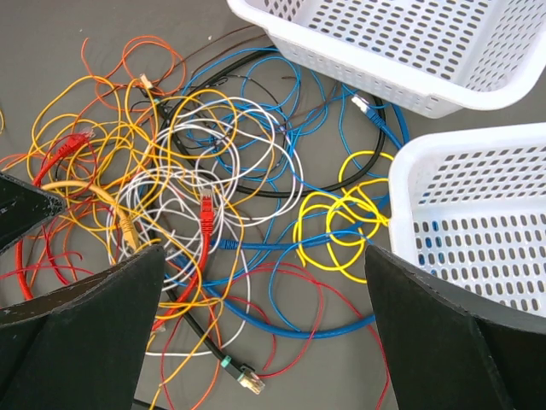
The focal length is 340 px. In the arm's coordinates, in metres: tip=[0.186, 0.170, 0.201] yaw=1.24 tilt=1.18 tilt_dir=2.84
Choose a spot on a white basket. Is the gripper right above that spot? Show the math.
White basket: pixel (437, 57)
Going straight down, the gripper lands at: (280, 287)
Gap right in the picture ≈ 0.171 m
Gap up in the picture ≈ 0.237 m
Picture right, in the arm's axes = (cos(yaw), sin(yaw)) = (cos(1.24), sin(1.24)) = (0.325, 0.946)
Picture up, in the arm's axes = (-sin(yaw), cos(yaw)) = (-0.946, 0.325)
Move = gap right × picture right + gap up × picture up = 0.171 × (0.325, 0.946) + 0.237 × (-0.946, 0.325) = (-0.169, 0.239) m
Target = tip + move = (0.186, 0.170) + (-0.169, 0.239) = (0.017, 0.409) m
Distance to move = √((-0.169)² + 0.239²) = 0.293 m
Lined up (within 0.02 m)? 0.293 ≥ 0.02, so no
